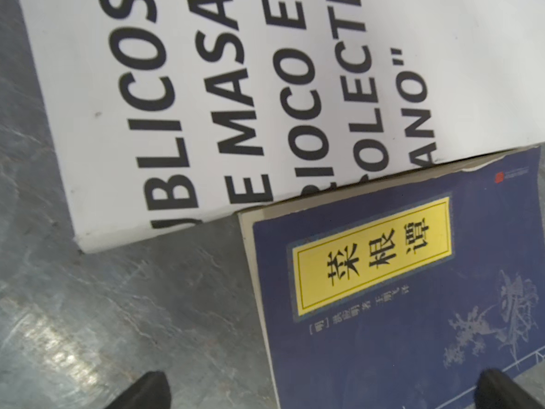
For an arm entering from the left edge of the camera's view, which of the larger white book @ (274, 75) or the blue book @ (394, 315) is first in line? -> The larger white book.
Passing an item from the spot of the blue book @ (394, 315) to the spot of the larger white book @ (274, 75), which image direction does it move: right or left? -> Left.
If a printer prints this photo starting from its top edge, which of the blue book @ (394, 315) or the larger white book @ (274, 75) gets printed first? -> The larger white book.
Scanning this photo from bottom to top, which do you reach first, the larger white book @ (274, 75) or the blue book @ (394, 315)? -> The blue book.
